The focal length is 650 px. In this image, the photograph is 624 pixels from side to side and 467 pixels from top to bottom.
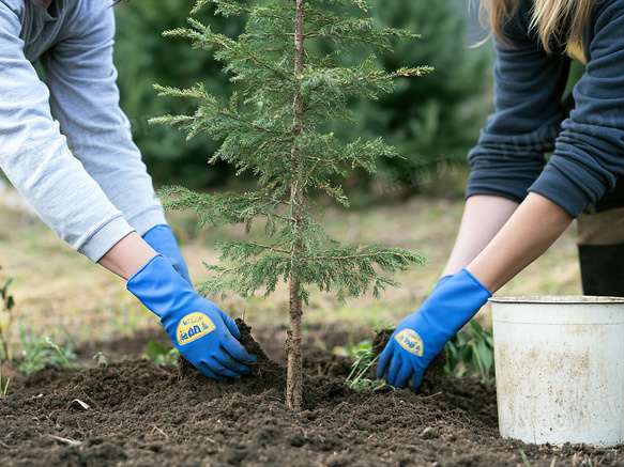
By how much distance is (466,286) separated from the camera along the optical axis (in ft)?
7.15

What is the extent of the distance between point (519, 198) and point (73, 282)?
3.78 metres

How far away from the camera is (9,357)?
9.85 ft

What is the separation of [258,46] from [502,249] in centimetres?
103

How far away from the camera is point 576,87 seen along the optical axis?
7.11 ft

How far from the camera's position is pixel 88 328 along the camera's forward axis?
3994 millimetres

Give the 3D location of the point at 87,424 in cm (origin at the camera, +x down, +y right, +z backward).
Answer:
(57, -67, -192)

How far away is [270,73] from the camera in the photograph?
1929 millimetres

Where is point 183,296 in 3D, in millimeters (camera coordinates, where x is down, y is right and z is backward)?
(197, -400, -2011)

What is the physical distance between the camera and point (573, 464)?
1669 mm

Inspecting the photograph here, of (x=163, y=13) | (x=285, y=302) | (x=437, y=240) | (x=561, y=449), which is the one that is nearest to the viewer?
(x=561, y=449)

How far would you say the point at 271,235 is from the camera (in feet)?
6.69

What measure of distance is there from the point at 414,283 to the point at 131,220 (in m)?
2.92

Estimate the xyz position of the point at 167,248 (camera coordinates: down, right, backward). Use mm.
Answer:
(56, -539, -2407)

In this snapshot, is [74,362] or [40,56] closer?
[40,56]

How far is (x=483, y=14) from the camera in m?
2.67

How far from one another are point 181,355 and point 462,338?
1.30 metres

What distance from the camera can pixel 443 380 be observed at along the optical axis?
2.60 meters

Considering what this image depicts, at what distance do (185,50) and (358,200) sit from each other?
2720 millimetres

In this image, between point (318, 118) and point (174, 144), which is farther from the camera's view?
point (174, 144)

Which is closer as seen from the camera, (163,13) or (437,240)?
(437,240)

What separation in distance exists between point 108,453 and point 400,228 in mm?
5473

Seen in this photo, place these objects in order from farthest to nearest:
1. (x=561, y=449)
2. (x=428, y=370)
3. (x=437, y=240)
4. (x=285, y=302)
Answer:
1. (x=437, y=240)
2. (x=285, y=302)
3. (x=428, y=370)
4. (x=561, y=449)
